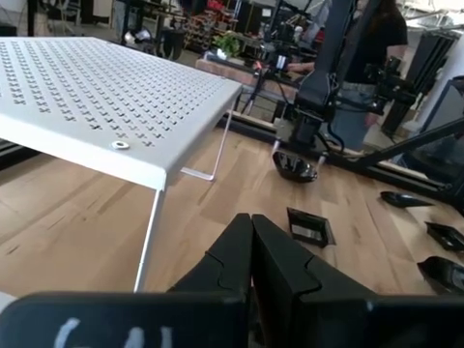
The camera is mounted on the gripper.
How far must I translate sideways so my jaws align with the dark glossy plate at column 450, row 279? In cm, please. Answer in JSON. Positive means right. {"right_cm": 27.7}
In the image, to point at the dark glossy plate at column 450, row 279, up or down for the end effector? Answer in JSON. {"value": "down"}
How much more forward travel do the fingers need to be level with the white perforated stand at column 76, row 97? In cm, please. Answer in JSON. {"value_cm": 12.6}
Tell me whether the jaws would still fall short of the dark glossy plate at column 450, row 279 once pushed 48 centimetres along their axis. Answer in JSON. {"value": false}
